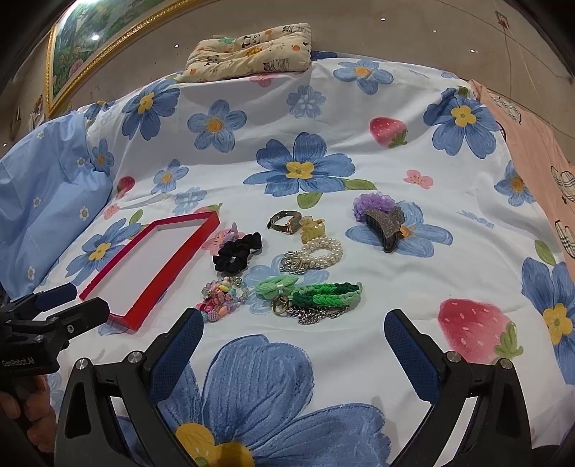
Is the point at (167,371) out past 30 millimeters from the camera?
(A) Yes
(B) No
A
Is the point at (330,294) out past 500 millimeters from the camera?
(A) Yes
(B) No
B
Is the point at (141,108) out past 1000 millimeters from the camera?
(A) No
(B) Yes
A
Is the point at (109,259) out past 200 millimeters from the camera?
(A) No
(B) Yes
B
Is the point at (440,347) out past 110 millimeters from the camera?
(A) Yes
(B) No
A
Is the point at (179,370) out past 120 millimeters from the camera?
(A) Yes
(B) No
B
